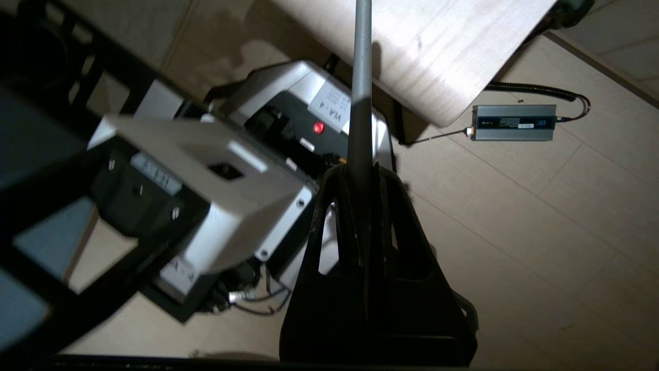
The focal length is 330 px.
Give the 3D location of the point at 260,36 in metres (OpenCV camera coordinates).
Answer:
(-0.232, -0.490, 1.078)

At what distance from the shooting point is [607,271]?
108.1 centimetres

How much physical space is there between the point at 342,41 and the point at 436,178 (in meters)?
0.88

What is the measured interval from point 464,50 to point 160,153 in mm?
273

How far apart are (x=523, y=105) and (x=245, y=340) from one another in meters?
1.34

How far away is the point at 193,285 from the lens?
1.533 feet

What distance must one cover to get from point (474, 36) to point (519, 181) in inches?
36.27

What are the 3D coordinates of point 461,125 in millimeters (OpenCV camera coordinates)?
(415, -197, 1059)

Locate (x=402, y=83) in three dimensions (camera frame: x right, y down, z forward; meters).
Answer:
(0.067, -0.098, 0.313)

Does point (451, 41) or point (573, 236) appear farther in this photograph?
point (573, 236)

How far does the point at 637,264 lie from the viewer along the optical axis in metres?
1.06

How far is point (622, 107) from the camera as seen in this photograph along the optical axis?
951 millimetres

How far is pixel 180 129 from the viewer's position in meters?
0.35

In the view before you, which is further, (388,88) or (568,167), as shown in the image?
(568,167)

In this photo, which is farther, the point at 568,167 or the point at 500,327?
the point at 500,327

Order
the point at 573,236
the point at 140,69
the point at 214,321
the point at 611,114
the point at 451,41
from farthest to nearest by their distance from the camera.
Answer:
the point at 214,321 > the point at 573,236 > the point at 611,114 > the point at 140,69 > the point at 451,41

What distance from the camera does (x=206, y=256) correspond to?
26.7 cm

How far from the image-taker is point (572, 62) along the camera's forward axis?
0.95 meters

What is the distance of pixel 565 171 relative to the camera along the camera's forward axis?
1.03 meters

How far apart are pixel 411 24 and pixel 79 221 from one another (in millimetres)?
1460

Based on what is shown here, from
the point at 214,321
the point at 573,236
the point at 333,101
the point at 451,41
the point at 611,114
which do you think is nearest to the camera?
the point at 451,41

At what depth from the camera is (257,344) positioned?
1.37 m

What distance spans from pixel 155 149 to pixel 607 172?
123.7 cm
